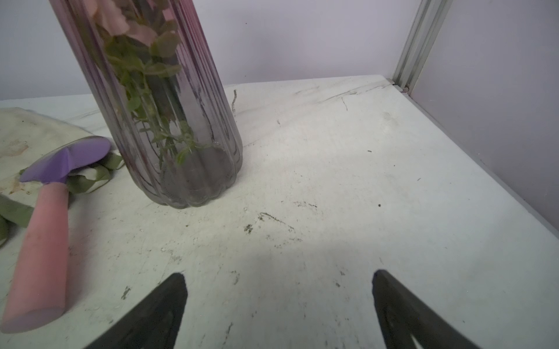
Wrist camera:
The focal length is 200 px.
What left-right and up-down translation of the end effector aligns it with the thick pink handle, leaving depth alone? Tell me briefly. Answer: Slide 142 millimeters left and 28 millimeters down.
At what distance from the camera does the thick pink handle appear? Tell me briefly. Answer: The depth is 123 millimeters.
